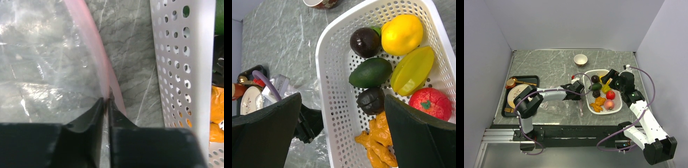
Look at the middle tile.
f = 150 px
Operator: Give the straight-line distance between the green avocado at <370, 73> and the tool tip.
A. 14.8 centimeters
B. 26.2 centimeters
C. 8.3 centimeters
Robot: A
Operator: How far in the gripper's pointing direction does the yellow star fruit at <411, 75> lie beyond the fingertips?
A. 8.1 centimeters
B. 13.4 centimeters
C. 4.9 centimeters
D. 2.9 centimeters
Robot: A
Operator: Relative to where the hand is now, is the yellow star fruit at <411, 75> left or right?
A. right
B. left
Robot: A
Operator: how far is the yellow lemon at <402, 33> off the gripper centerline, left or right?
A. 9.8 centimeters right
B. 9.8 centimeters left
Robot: A
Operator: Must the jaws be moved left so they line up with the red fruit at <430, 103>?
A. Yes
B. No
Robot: B
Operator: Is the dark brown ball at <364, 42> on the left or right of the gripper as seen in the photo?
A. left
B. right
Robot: B
